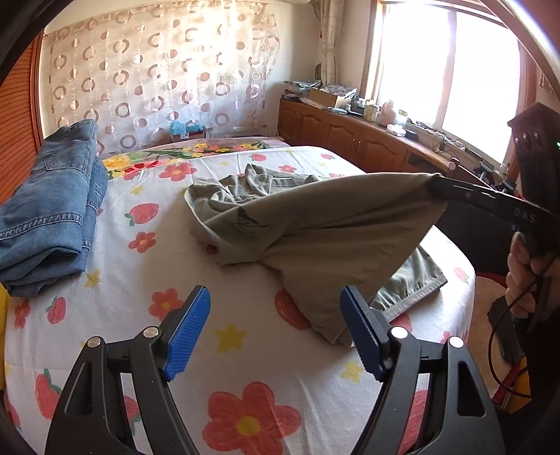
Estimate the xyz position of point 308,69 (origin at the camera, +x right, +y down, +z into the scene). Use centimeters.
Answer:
(36.5, -179.4, 181.3)

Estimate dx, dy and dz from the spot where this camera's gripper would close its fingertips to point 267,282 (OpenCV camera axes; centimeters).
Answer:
(-0.7, 1.0, 6.9)

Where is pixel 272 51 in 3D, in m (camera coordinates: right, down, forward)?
(-0.030, -1.787, 1.532)

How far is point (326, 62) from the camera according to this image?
1.549 m

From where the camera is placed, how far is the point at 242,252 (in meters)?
0.206

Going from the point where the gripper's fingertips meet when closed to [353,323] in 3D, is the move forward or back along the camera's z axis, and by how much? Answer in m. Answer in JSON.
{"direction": "back", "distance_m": 0.041}

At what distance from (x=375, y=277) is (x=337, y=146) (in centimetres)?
163.0

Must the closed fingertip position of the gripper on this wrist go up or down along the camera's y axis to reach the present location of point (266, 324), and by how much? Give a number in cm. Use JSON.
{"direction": "down", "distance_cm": 3.9}

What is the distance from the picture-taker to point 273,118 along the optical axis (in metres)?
2.041

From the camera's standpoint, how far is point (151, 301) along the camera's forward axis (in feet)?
0.537

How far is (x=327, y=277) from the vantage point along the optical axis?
6.55 inches

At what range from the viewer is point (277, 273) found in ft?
0.684

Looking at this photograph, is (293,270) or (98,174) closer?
(293,270)

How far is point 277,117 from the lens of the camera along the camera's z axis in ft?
6.756

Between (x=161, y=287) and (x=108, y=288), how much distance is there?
0.200ft

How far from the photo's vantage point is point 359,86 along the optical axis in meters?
1.526

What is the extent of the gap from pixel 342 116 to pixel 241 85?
1005 millimetres

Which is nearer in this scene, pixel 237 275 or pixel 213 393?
pixel 213 393

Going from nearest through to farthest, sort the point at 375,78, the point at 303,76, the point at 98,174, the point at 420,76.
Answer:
the point at 98,174 → the point at 420,76 → the point at 375,78 → the point at 303,76

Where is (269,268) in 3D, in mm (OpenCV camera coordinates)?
(-5, 33, 212)

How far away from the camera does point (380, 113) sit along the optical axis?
4.374 feet

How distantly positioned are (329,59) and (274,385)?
92.11 inches

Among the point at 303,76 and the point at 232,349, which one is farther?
the point at 303,76

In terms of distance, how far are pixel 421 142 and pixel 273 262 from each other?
1.588 metres

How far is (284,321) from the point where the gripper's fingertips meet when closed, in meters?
0.056

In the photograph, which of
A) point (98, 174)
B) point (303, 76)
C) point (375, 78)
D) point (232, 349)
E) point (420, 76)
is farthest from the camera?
point (303, 76)

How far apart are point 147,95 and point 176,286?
6.361 feet
